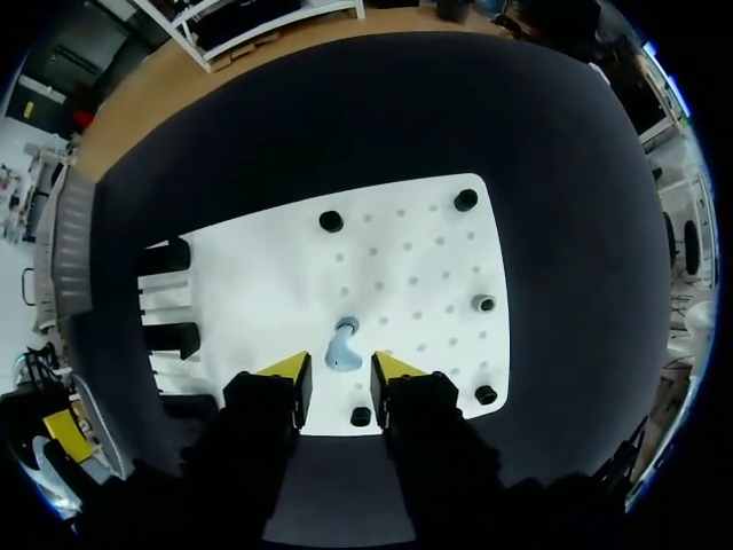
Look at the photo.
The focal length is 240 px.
Would you say the spot at (x=482, y=262) lies more than 290 mm from where the camera is? Write 1 for yes and 0 for no. Answer: 0
Would you say the spot at (x=417, y=95) lies more than 66 mm from where the camera is? Write 1 for yes and 0 for no. Answer: 1
Would you say the spot at (x=488, y=178) lies more than 300 mm from where the camera is? Write 1 for yes and 0 for no. Answer: 0
Would you say the spot at (x=195, y=227) lies more than 83 mm from where the camera is? Write 1 for yes and 0 for no. Answer: 1
Would you say the spot at (x=501, y=367) lies more than 70 mm from where the camera is? Write 1 for yes and 0 for no. Answer: 1
Would you say the spot at (x=346, y=476) lies more than 70 mm from where the camera is? Write 1 for yes and 0 for no. Answer: 1
Let me know the depth of the spot at (x=497, y=434). Roughly is fine. Answer: 125 mm
Compute the norm of the vector from the spot at (x=195, y=227) to the spot at (x=346, y=476). Roughly is fine. Answer: 233 mm
